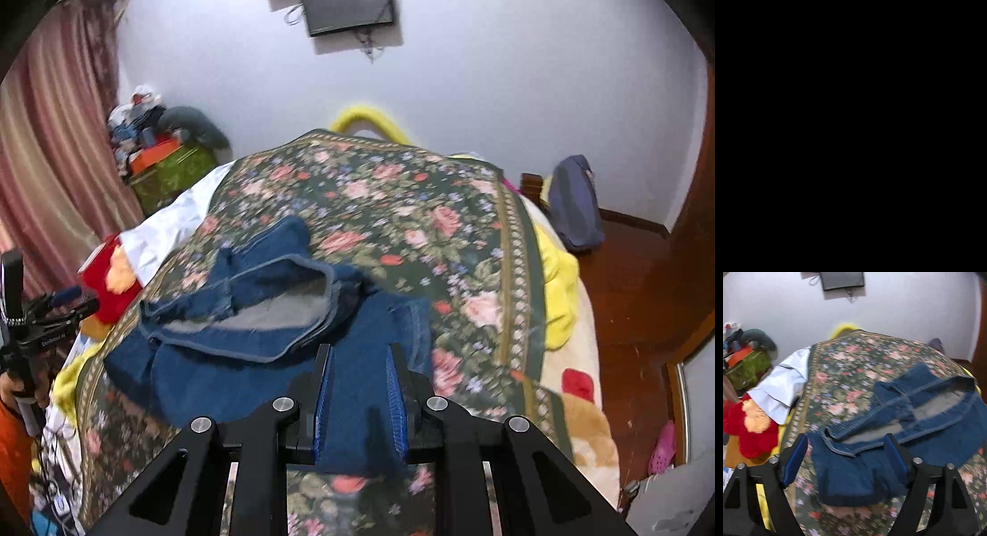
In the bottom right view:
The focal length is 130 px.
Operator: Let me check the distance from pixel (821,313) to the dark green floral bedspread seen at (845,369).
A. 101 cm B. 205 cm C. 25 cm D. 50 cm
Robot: A. 101 cm
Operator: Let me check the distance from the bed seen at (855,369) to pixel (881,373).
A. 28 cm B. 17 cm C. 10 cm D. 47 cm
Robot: C. 10 cm
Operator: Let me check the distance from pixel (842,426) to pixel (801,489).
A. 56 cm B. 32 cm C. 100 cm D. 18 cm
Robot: D. 18 cm
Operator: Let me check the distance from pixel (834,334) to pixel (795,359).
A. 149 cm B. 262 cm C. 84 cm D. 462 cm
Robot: C. 84 cm
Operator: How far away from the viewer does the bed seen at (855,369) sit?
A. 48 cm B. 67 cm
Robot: A. 48 cm
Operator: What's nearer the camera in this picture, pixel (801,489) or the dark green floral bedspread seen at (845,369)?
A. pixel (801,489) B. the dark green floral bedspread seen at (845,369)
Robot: A. pixel (801,489)
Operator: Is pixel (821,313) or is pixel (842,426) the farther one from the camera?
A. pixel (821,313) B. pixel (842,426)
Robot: A. pixel (821,313)
